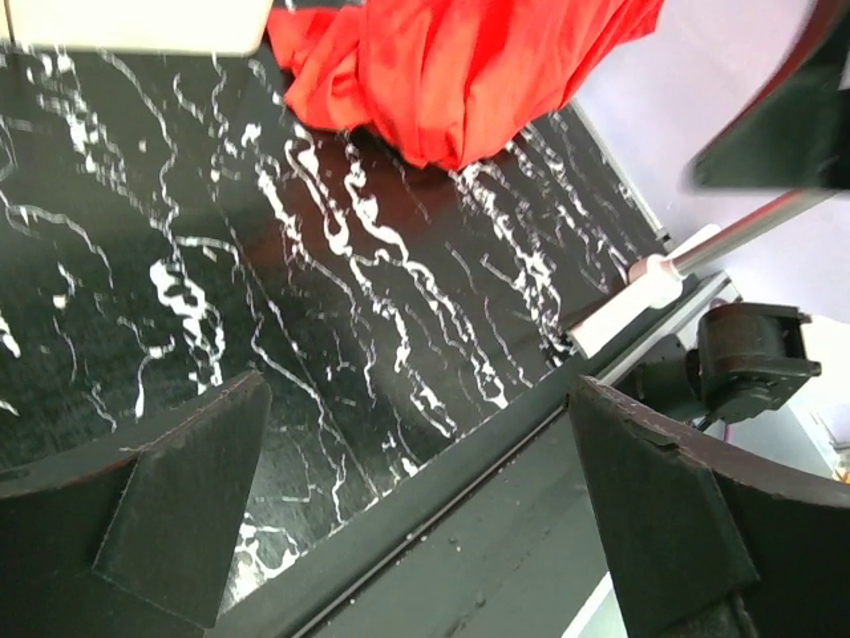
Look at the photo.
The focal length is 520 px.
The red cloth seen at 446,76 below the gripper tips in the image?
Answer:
no
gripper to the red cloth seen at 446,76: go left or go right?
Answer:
right
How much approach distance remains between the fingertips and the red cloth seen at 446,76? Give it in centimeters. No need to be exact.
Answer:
36 centimeters
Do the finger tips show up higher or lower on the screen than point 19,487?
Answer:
higher
